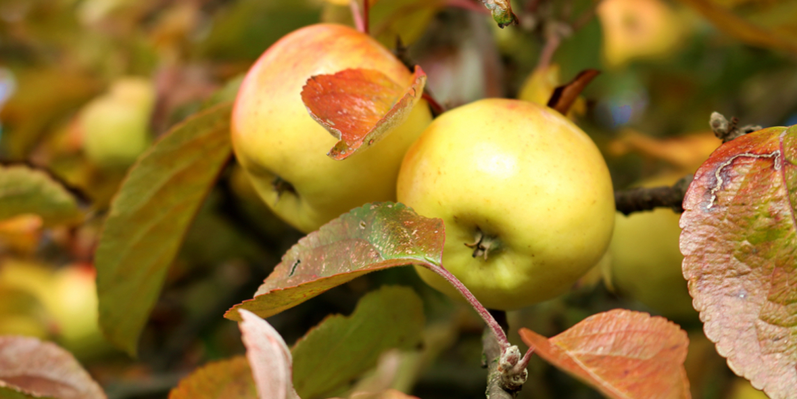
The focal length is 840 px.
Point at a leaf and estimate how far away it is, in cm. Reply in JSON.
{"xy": [155, 220], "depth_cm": 32.5}
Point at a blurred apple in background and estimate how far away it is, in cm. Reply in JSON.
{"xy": [119, 123], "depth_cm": 47.3}
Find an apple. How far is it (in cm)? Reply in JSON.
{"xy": [511, 199], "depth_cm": 24.7}
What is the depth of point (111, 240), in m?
0.317
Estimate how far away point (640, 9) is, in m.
0.587
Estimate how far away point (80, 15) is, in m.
0.623
